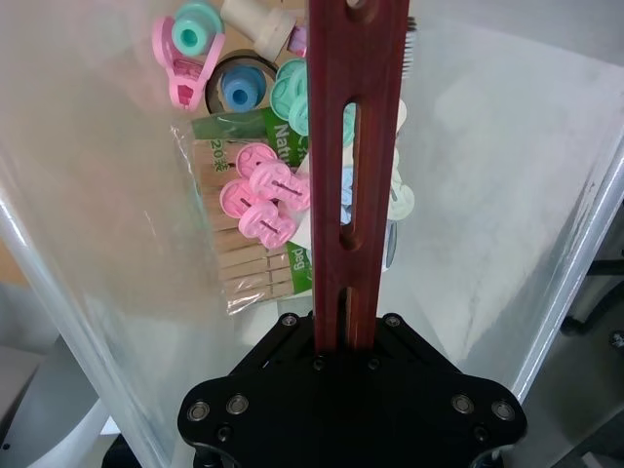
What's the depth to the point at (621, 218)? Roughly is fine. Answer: 42 in
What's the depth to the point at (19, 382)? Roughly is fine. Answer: 18 in
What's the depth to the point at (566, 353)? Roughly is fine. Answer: 53 in
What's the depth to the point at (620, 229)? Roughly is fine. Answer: 43 in
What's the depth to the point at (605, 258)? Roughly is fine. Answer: 45 in
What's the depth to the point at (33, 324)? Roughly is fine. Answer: 23 in
